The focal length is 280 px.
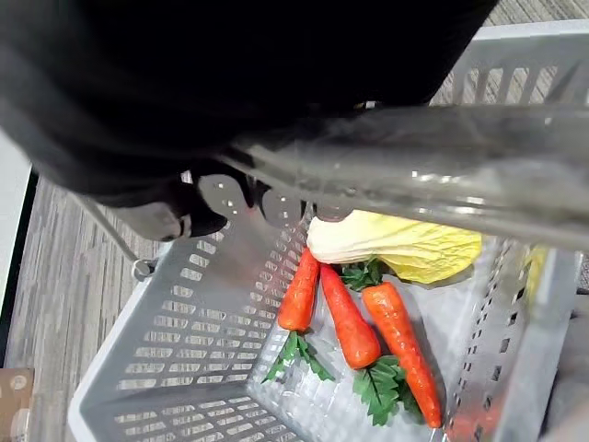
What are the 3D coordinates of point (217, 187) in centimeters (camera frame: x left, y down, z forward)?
(2.0, -1.2, 7.8)

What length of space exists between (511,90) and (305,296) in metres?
0.267

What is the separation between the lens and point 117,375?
225 millimetres

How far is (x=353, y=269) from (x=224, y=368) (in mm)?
188

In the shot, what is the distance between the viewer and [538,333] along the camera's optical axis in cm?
11.4

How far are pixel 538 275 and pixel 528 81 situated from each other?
13.9cm

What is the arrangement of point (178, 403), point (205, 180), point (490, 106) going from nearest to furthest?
point (490, 106) < point (205, 180) < point (178, 403)

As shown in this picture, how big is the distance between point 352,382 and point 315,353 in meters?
0.052

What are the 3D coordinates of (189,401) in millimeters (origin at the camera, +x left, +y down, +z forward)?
(99, 171, 278)

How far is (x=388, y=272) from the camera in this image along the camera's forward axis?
0.332 metres

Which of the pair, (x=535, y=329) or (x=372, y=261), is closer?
(x=535, y=329)

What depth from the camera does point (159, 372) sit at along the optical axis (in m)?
0.252

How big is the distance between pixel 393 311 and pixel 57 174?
0.308 m

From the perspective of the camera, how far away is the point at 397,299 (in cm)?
29.3

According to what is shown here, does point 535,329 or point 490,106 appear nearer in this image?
point 490,106

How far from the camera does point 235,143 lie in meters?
0.065

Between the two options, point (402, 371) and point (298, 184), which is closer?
point (298, 184)

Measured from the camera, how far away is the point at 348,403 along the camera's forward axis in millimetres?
312

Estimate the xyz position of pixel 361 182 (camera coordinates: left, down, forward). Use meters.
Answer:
(-0.014, -0.010, 0.055)

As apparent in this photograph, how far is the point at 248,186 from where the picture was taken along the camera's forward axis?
0.265ft

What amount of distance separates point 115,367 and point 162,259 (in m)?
0.094

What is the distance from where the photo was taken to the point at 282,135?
6.3 centimetres

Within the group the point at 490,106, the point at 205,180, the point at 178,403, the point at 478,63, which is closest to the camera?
the point at 490,106
